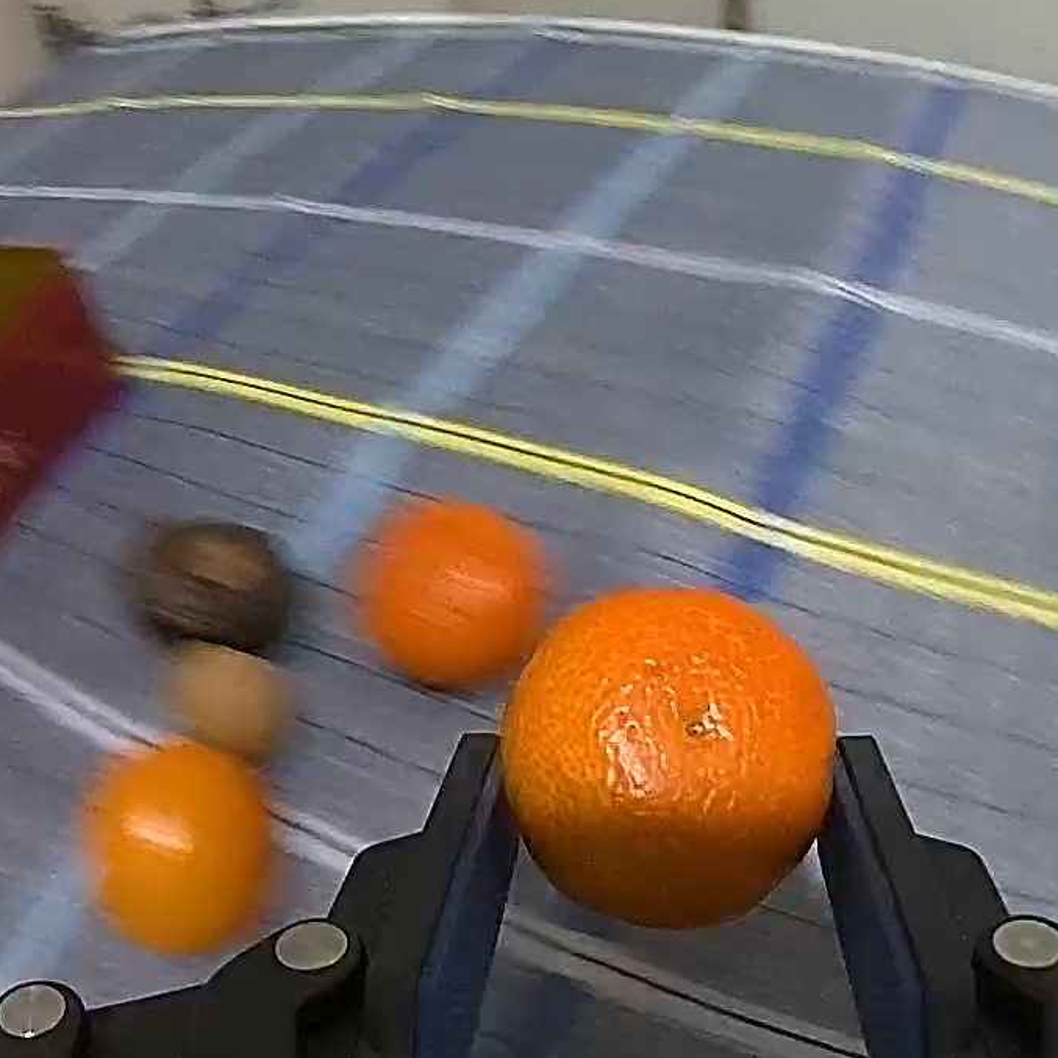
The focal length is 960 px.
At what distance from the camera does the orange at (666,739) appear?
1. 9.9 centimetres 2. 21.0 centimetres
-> 1. 9.9 centimetres
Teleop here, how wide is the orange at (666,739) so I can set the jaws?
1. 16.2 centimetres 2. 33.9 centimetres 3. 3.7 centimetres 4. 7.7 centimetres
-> 3. 3.7 centimetres
